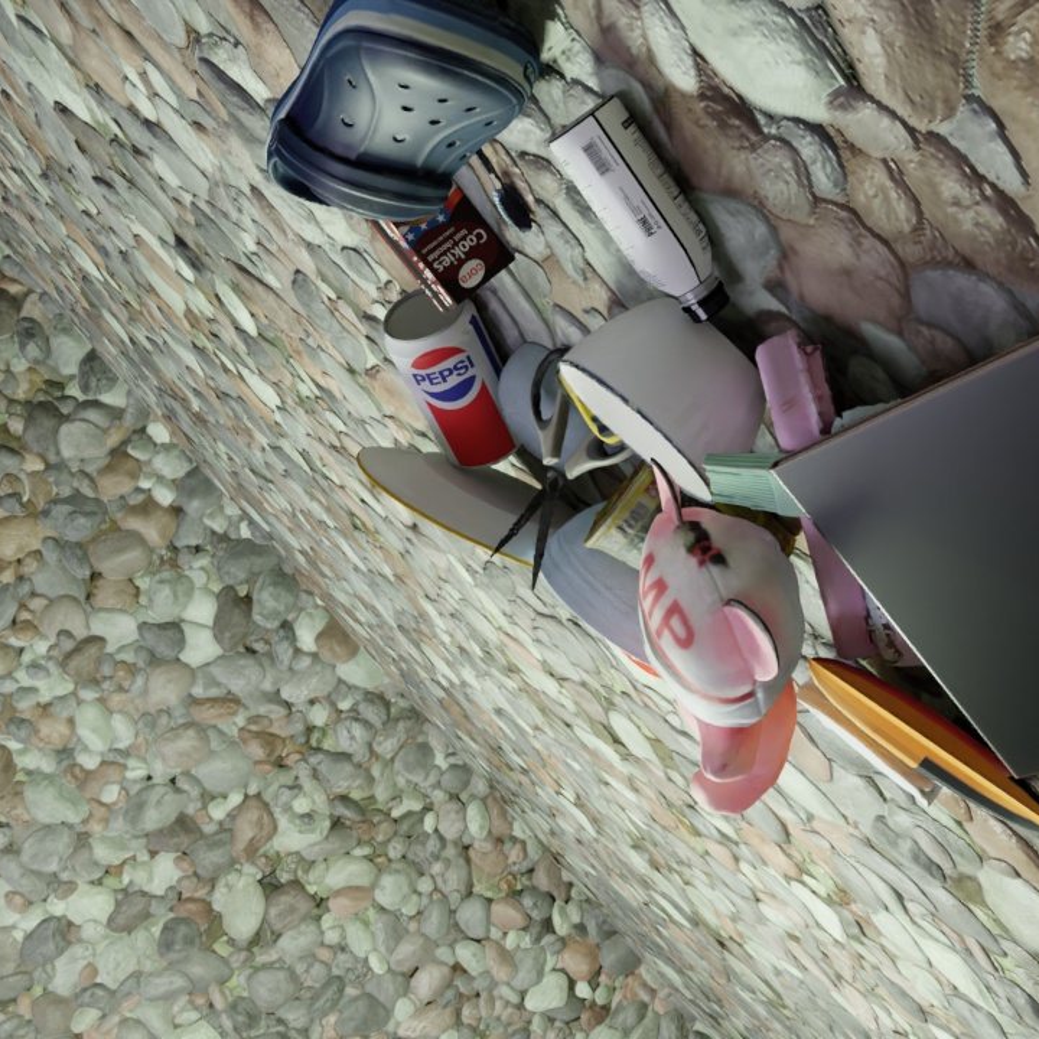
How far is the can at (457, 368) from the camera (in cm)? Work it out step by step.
Opposite edges: (414, 291), (494, 463)
Actual size across the line of sight ≈ 14.2 cm
Apparent size = sqrt((494 - 414)^2 + (463 - 291)^2) = 190 px
Focal length ≈ 1320 px
Depth = focal length * actual size / apparent size = 1320 * 14.2 / 190 = 98.7 cm
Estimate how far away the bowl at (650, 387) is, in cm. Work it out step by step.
Opposite edges: (601, 325), (747, 452)
Actual size across the line of sight ≈ 10.5 cm
Apparent size = sqrt((747 - 601)^2 + (452 - 325)^2) = 194 px
Depth = focal length * actual size / apparent size = 1320 * 10.5 / 194 = 71.4 cm
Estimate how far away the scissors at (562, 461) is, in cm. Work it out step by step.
Opposite edges: (545, 345), (535, 586)
Actual size across the line of sight ≈ 15.9 cm
Apparent size = sqrt((545 - 535)^2 + (586 - 345)^2) = 241 px
Depth = focal length * actual size / apparent size = 1320 * 15.9 / 241 = 87.1 cm
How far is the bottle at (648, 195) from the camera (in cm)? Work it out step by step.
Opposite edges: (581, 116), (713, 315)
Actual size across the line of sight ≈ 11.9 cm
Apparent size = sqrt((713 - 581)^2 + (315 - 116)^2) = 239 px
Depth = focal length * actual size / apparent size = 1320 * 11.9 / 239 = 65.7 cm
